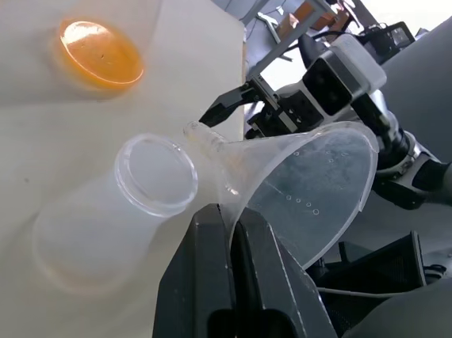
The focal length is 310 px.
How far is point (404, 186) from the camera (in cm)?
36.7
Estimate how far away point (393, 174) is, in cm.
36.2
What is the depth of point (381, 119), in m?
0.259
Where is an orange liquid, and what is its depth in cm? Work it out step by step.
Pixel: (98, 51)
Edges: (60, 43), (143, 69)
Apparent size = √((143 - 60)² + (69 - 43)²) = 87 px
Physical size ≈ 8.7 cm
Distance = focal length × physical size / apparent size = 310 × 8.7 / 87 = 31.0 cm
